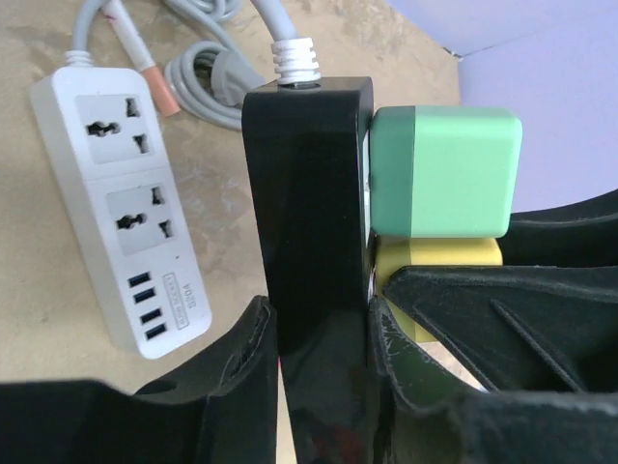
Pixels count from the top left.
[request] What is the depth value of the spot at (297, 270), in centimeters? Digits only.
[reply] 12.1
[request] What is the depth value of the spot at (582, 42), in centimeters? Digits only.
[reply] 60.4
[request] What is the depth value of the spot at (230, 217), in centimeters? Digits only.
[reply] 32.3
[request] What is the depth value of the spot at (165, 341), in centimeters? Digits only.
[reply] 24.7
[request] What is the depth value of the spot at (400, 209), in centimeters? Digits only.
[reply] 12.8
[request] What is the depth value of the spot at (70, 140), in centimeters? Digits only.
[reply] 21.4
